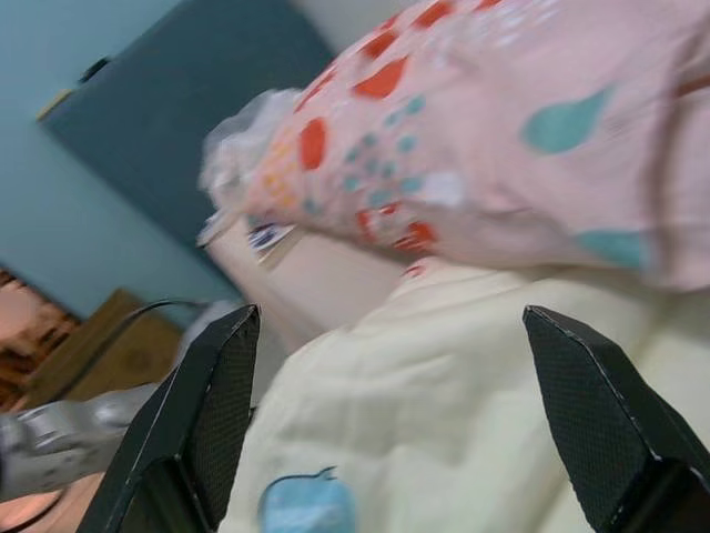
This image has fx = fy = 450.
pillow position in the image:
(534, 122)
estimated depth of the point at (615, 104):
18.6 cm
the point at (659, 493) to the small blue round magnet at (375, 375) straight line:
small blue round magnet not visible
